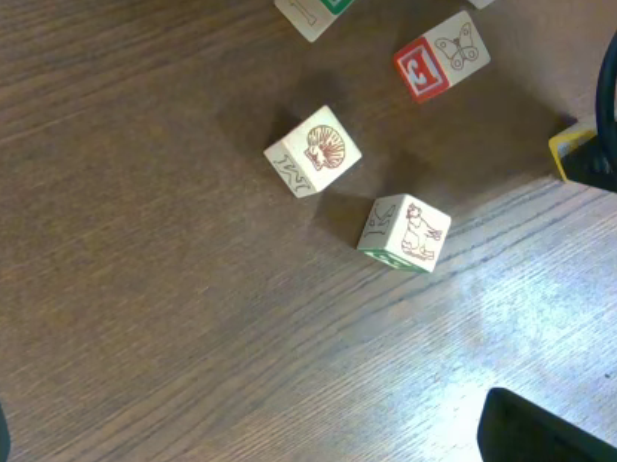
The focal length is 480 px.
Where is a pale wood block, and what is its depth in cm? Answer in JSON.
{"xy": [405, 226], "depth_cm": 23.5}
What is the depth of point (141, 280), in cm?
23.4
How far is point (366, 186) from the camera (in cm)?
26.4
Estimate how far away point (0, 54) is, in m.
0.22
